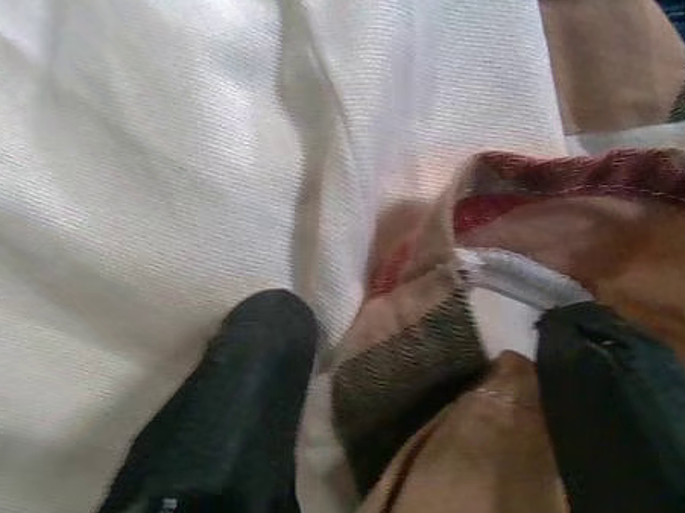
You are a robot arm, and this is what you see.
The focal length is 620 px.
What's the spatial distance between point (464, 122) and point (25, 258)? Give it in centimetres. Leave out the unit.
8.8
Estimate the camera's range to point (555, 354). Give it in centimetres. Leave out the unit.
9.9
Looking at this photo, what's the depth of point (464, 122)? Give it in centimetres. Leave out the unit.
12.1
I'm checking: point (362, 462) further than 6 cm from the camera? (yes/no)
Yes
